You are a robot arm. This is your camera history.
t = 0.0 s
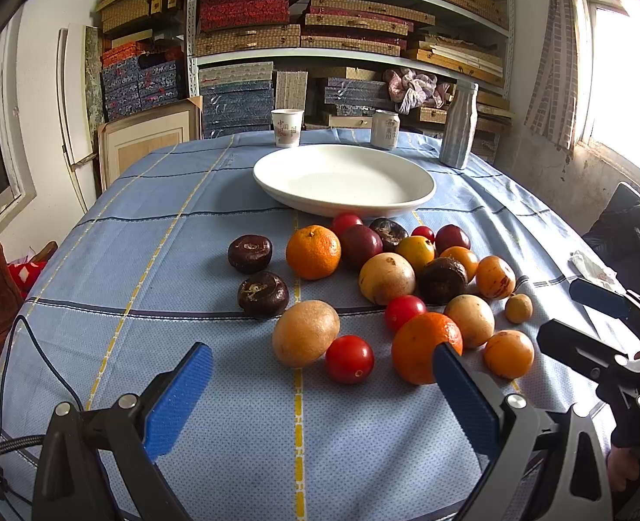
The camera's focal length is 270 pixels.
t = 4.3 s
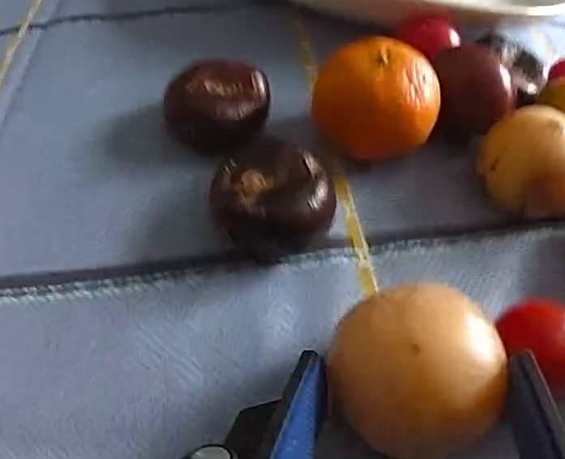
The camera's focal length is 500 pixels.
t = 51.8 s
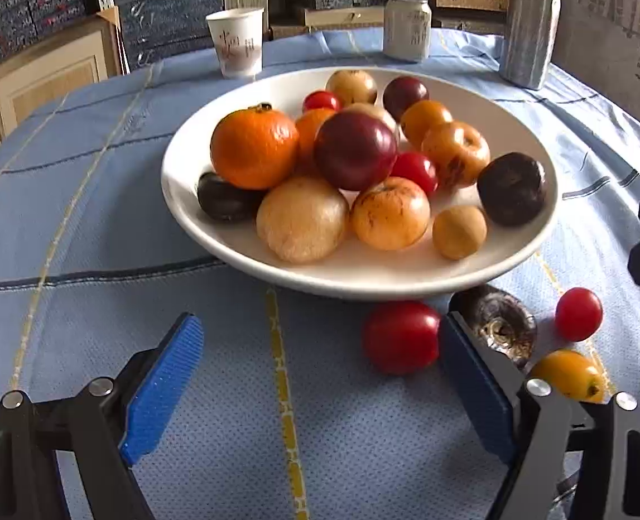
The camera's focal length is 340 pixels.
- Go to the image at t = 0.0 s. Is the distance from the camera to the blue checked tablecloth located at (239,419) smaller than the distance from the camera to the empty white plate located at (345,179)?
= Yes.
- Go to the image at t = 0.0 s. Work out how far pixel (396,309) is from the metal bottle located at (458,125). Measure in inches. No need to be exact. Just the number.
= 20
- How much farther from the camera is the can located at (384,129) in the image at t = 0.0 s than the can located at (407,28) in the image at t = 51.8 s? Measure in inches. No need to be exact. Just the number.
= 8
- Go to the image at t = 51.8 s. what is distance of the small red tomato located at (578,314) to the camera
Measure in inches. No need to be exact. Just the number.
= 5
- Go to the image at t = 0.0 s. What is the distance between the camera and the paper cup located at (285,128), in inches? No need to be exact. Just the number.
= 21
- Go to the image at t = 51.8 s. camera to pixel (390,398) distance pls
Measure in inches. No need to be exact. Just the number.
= 5
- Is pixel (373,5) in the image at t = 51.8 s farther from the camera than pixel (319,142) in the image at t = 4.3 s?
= Yes.
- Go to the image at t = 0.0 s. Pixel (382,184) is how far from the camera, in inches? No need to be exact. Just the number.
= 16
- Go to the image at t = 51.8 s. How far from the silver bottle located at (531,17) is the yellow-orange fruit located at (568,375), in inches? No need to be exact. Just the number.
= 17
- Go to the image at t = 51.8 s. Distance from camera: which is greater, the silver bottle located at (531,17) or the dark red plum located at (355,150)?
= silver bottle
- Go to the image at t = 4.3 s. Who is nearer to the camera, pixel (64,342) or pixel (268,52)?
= pixel (64,342)
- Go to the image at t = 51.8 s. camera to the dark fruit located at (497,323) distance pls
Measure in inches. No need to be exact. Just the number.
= 5
